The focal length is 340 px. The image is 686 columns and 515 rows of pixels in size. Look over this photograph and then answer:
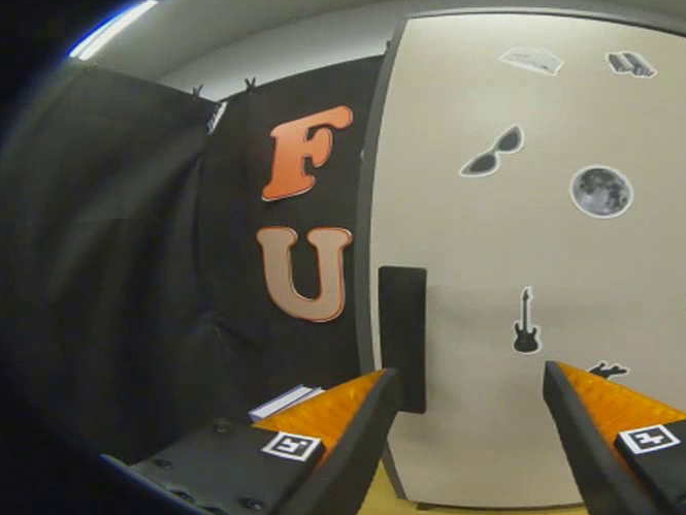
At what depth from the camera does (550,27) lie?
0.689 ft

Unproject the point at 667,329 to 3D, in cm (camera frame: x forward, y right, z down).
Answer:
(17.0, 25.0, 7.1)

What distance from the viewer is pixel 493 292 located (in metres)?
0.238

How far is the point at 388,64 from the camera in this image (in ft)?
0.946

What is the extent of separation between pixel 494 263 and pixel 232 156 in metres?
1.122

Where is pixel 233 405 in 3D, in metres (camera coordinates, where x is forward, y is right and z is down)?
(1.063, -0.440, 0.573)

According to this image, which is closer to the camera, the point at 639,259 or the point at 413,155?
the point at 639,259

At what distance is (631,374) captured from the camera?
18.6 cm

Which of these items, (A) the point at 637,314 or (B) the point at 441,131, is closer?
(A) the point at 637,314

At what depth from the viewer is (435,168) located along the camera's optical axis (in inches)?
10.15

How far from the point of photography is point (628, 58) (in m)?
0.174

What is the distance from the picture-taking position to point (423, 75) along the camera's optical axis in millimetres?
268

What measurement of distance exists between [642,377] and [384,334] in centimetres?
22.5

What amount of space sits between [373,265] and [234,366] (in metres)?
1.005

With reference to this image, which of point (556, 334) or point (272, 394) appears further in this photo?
point (272, 394)

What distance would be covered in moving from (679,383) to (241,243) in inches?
44.24

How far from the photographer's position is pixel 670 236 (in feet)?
0.556

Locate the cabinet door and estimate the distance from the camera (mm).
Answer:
[585,254], 205 mm
